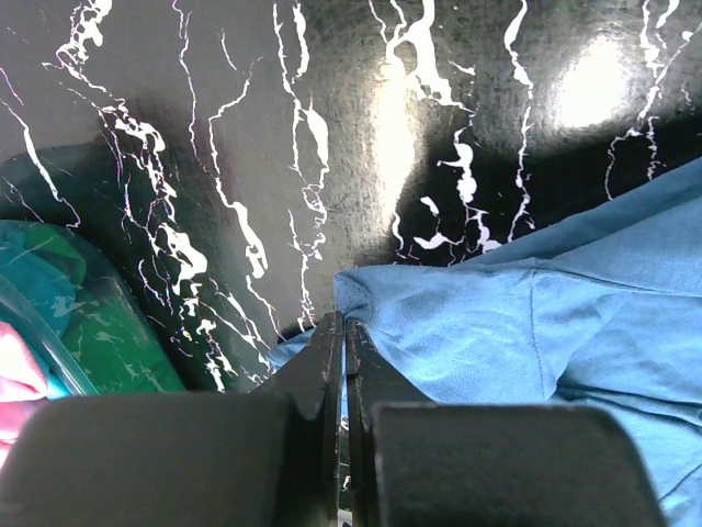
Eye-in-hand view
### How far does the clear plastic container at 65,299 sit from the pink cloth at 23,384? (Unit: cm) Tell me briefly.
6.2 cm or so.

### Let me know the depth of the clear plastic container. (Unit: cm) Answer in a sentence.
I'd estimate 27.0 cm.

